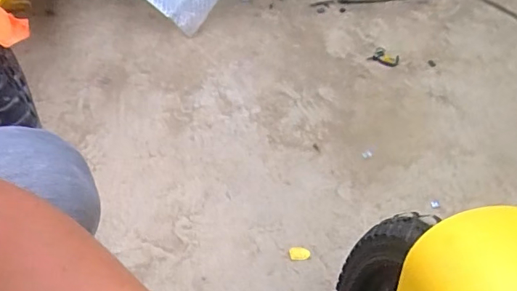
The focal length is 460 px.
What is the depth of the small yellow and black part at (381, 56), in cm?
100.1
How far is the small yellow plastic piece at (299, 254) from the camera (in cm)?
73.3
